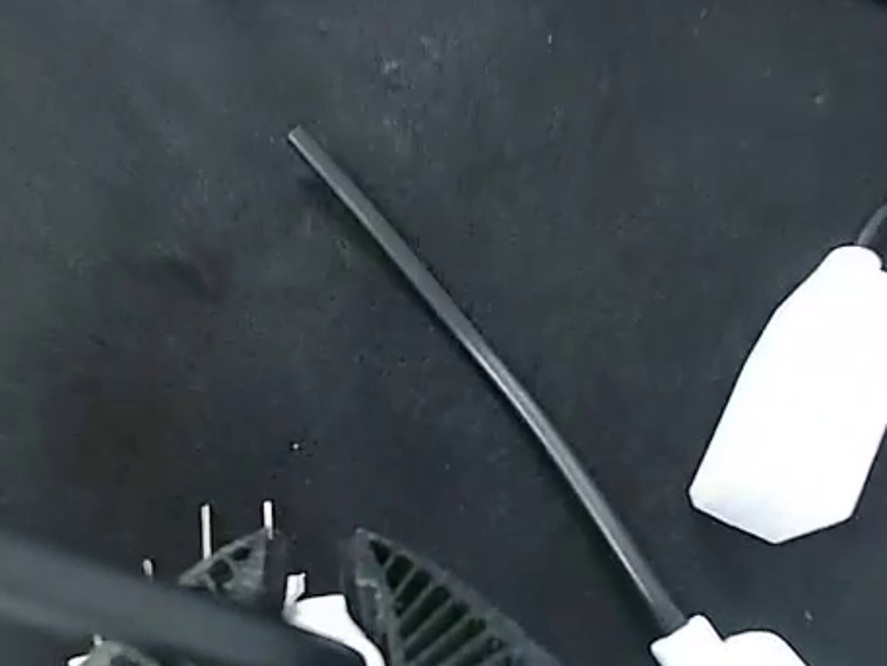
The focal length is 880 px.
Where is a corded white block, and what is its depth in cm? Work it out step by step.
Location: (802, 426)
Edge pixels: (756, 534), (878, 257)
Size in the image = √((878 - 756)² + (534 - 257)²) = 303 px
Real size ≈ 5.7 cm
Distance = focal length · real size / size in the image = 880 · 5.7 / 303 = 16.6 cm
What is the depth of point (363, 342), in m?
0.19
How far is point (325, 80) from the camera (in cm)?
20.6
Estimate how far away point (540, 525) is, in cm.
18.0
